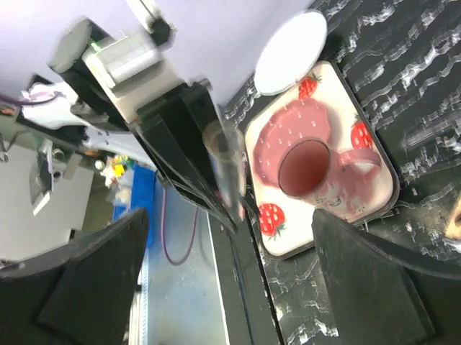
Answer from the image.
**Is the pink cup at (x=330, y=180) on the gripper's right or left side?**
right

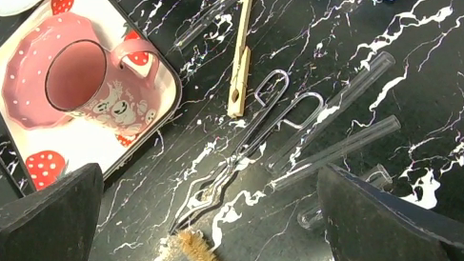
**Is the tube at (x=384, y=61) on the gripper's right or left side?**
right

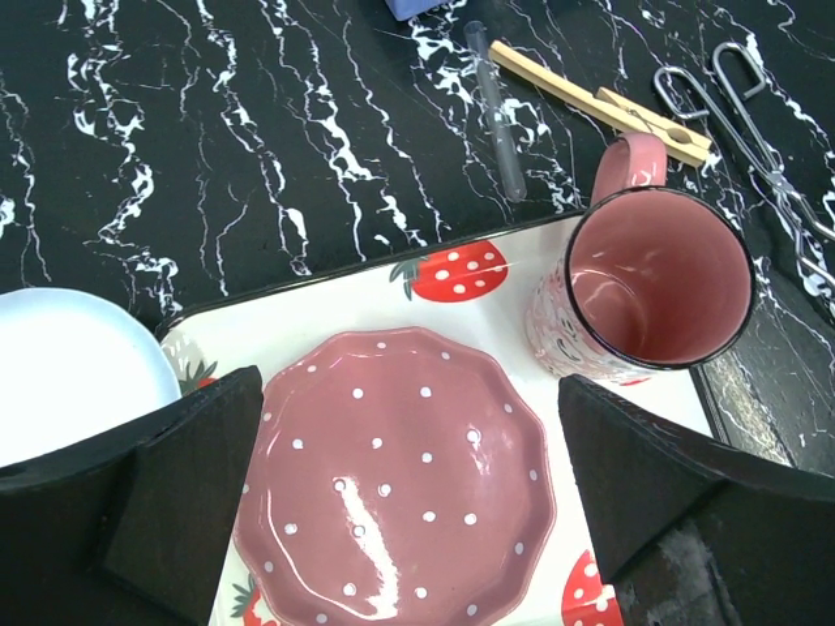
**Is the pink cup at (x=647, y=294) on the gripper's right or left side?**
right

